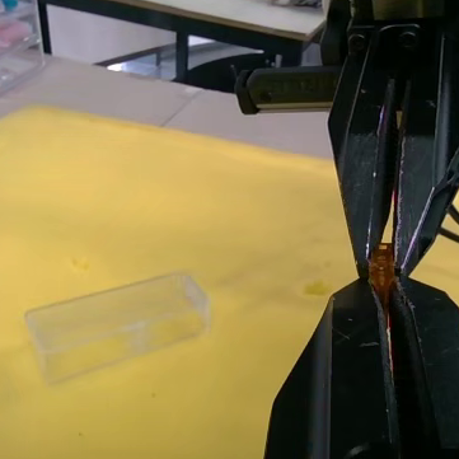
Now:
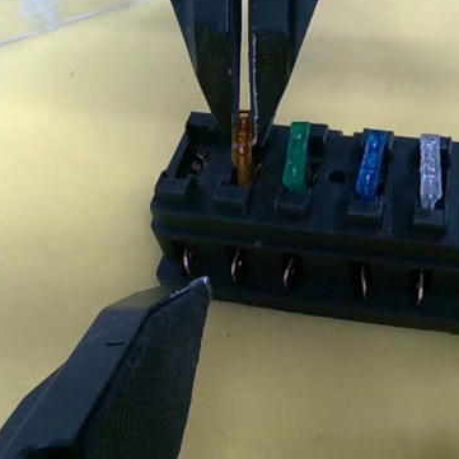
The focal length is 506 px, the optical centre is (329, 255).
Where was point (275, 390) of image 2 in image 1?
out of view
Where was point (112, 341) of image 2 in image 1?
on the gripper
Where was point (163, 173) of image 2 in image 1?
out of view
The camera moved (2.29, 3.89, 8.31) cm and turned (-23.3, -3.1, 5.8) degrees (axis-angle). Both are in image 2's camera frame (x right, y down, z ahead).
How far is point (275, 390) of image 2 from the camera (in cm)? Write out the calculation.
Match in image 1: out of view, so can't triangulate
Depth ≈ 12.3 cm
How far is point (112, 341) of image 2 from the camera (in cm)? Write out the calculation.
Match in image 1: it moves with the camera, so can't triangulate
Depth ≈ 6.9 cm
